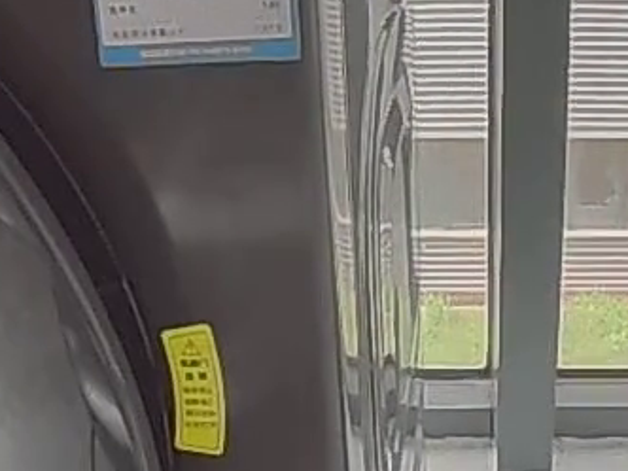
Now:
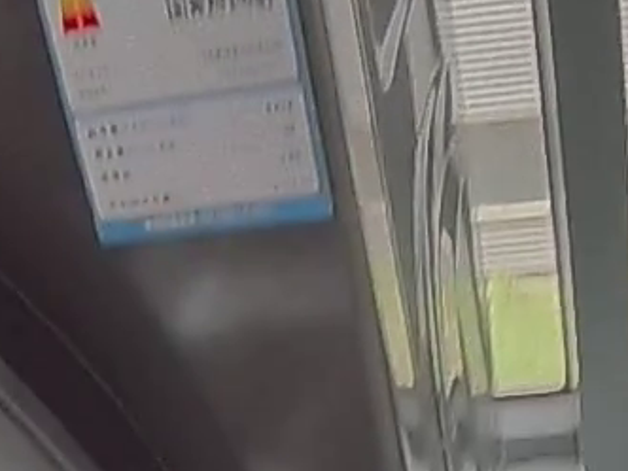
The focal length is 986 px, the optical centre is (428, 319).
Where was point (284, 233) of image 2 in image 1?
[258, 70]
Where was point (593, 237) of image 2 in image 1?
[524, 236]
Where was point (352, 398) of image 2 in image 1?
[297, 229]
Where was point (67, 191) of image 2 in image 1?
[78, 20]
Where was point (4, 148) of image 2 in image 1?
out of view
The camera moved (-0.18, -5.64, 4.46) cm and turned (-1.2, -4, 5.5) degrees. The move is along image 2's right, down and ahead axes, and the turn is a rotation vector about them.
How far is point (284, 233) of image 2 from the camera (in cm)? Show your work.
In image 1: (258, 70)
Lens distortion: small
With the camera's turn undone = (258, 70) rotated by (1.2, 4, -5.5) degrees = (303, 65)
Parallax in y = 65 - 233 = -168 px
Pixels from centre = 65 - 319 = -254 px
Depth = (focal length * move down - pixels from centre * move ahead) / parallax = (986 * (-5.64) - (-254) * 4.46) / (-168) = (-5561.04 - (-1132.84)) / (-168) = -4428.2 / (-168) = 26.4 cm
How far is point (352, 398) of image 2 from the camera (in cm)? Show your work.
In image 1: (297, 229)
Lens distortion: small
With the camera's turn undone = (297, 229) rotated by (1.2, 4, -5.5) degrees = (357, 218)
Parallax in y = 218 - 398 = -180 px
Pixels from centre = 218 - 319 = -101 px
Depth = (focal length * move down - pixels from centre * move ahead) / parallax = (986 * (-5.64) - (-101) * 4.46) / (-180) = (-5561.04 - (-450.46)) / (-180) = -5110.58 / (-180) = 28.4 cm
